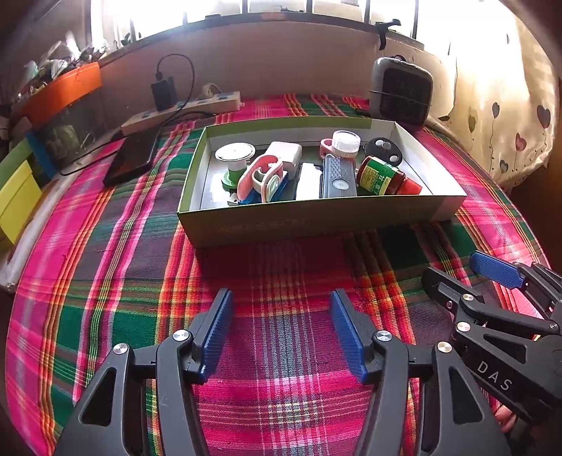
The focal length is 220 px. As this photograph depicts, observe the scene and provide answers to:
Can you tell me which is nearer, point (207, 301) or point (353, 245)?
point (207, 301)

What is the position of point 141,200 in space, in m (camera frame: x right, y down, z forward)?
(-0.143, -0.039, 0.187)

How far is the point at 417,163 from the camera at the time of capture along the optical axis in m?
0.207

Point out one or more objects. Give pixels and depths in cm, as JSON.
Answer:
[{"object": "shallow green cardboard box", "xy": [316, 218], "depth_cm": 14.0}, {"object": "red-capped jar", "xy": [385, 175], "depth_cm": 15.9}, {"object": "grey remote", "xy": [336, 175], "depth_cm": 16.3}, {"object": "pink-and-green plaid cloth", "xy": [105, 281], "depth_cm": 12.8}]

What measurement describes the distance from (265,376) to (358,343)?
0.057 m

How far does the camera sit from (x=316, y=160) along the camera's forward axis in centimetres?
21.9

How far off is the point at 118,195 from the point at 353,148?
0.259 m

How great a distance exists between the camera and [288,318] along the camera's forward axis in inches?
4.66

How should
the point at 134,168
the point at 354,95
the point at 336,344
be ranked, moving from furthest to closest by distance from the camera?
the point at 354,95 → the point at 134,168 → the point at 336,344

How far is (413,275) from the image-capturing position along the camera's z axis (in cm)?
13.4

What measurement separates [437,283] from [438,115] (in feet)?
1.930

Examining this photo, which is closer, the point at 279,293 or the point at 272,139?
the point at 279,293

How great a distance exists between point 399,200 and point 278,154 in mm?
113

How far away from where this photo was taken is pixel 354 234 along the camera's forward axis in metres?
0.157

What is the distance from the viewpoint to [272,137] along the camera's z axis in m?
0.232

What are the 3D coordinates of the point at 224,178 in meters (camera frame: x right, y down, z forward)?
(-0.052, -0.056, 0.191)

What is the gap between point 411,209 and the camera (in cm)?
14.6

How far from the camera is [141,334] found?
106mm
